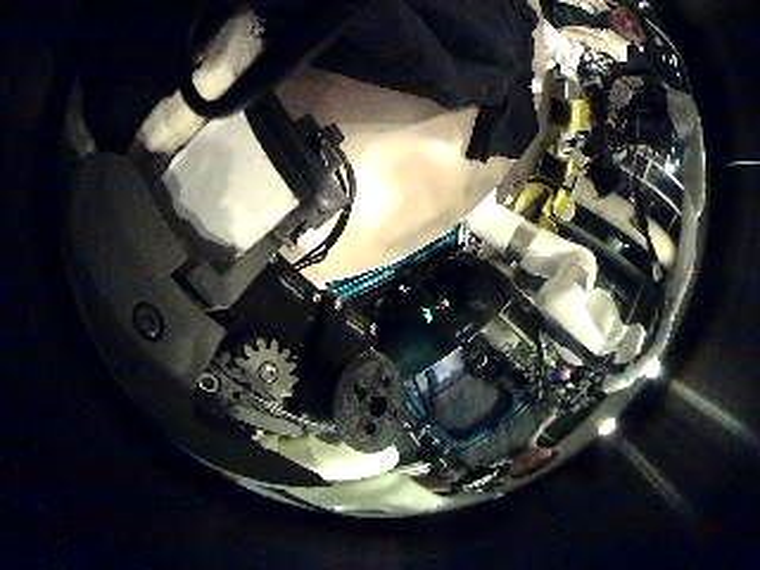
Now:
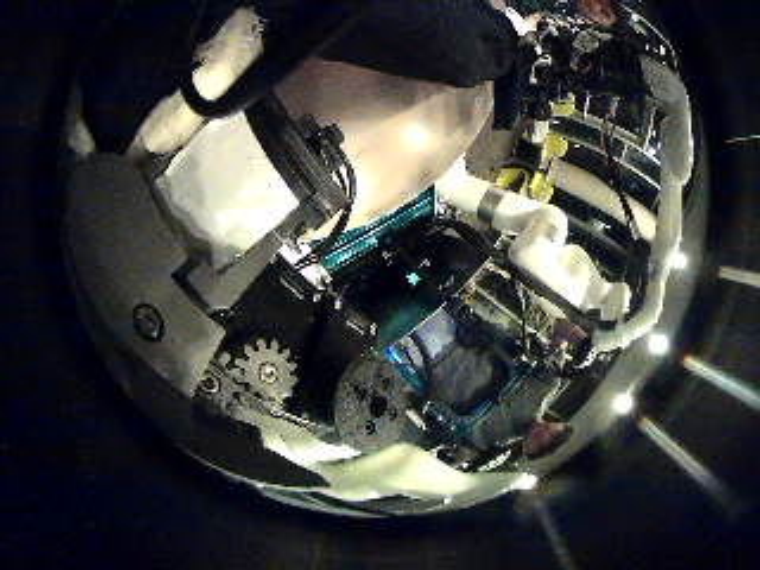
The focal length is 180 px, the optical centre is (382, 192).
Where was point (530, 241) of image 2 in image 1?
[560, 286]
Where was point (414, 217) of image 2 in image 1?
[436, 247]
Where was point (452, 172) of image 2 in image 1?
[482, 206]
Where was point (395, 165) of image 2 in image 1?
[423, 204]
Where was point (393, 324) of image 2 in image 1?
[404, 361]
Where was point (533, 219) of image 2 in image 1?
[565, 263]
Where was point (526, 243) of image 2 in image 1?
[555, 288]
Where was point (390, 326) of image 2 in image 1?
[402, 362]
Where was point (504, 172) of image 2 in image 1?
[527, 188]
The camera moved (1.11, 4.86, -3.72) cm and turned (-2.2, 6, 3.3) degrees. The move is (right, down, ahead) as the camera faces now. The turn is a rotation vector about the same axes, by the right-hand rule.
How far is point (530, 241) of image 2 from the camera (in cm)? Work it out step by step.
In image 1: (560, 286)
Lens distortion: too large to triangulate
Depth by eye ≈ 25.5 cm
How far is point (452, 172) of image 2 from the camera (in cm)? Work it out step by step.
In image 1: (482, 206)
Lens distortion: too large to triangulate
Depth by eye ≈ 44.2 cm
